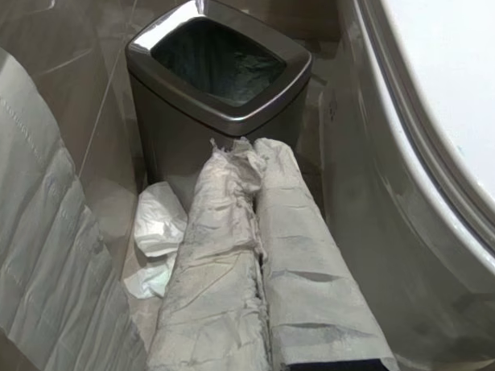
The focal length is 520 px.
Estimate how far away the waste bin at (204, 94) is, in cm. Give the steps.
True size ≈ 25.4 cm
Opposite edges: (140, 132), (294, 42)
Size in the image = √((294 - 140)² + (132 - 42)²) = 178 px
Depth = focal length × true size / size in the image = 520 × 25.4 / 178 = 74.2 cm
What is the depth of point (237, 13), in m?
0.741
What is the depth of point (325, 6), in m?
1.073
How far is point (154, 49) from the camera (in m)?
0.713
